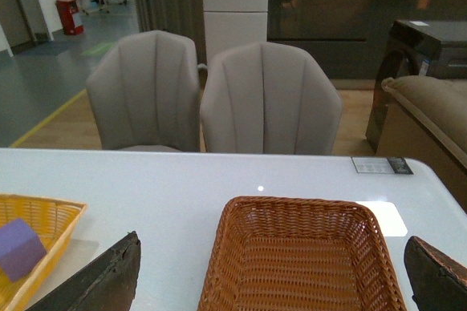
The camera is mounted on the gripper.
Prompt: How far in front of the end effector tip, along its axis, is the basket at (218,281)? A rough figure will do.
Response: Looks like 22 cm.

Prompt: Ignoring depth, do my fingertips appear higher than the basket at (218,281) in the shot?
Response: Yes.

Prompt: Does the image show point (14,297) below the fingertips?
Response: Yes.

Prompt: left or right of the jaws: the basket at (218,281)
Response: Should be left.

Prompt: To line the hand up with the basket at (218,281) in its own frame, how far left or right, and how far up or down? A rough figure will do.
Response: You'd move 5 cm left and 27 cm down.

